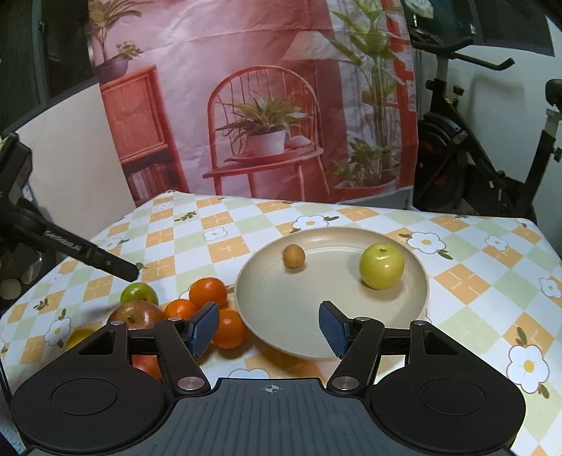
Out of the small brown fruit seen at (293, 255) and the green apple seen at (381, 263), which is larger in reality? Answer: the green apple
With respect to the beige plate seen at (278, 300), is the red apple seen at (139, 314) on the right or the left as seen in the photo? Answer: left
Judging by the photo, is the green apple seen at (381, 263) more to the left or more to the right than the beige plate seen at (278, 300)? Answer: right
